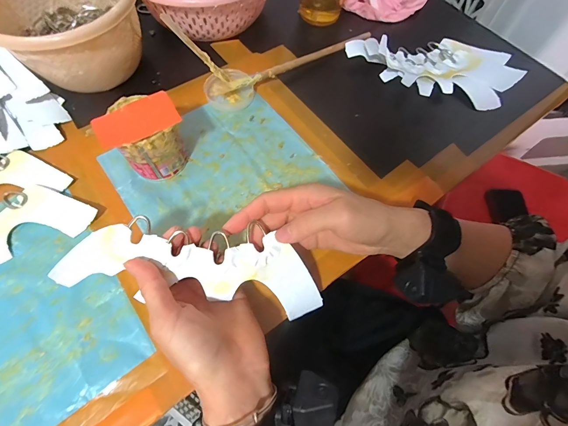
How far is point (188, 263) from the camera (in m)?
0.247
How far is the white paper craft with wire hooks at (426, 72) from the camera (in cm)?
43.7
